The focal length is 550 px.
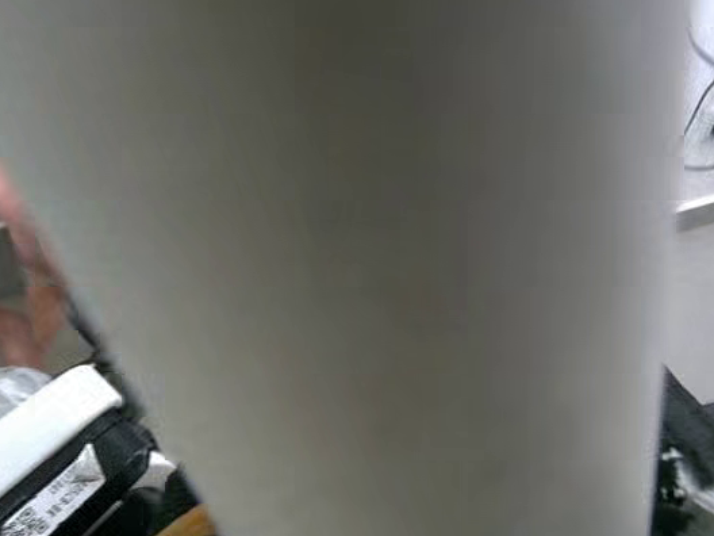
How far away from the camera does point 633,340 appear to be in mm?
58

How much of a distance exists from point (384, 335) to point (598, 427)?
2.8 centimetres

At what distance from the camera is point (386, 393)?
0.051 metres

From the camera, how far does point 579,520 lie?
59mm

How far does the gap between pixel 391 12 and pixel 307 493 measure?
0.156 ft

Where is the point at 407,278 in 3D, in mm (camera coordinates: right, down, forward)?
(4, 1, 45)

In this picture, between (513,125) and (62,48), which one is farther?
(62,48)

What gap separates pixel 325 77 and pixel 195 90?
0.041 ft

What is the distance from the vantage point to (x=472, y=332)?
0.154 ft

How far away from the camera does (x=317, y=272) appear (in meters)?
0.046

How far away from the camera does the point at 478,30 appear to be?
38 mm

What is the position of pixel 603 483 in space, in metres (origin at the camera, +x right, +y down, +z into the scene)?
(0.027, 0.024, 0.058)

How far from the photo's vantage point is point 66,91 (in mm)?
59

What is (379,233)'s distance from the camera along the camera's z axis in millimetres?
44

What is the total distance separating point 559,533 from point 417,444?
0.021 metres

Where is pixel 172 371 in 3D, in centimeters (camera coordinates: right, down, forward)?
(-2.1, 1.2, 6.2)

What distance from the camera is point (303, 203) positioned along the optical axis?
4.4 centimetres

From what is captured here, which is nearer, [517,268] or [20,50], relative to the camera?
[517,268]

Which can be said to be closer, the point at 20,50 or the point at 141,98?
the point at 141,98
